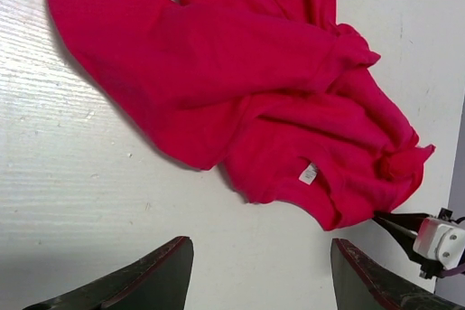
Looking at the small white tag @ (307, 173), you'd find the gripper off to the left in this shot.
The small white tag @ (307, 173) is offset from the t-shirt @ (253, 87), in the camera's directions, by 0.057m to the right, 0.059m down and 0.128m forward.
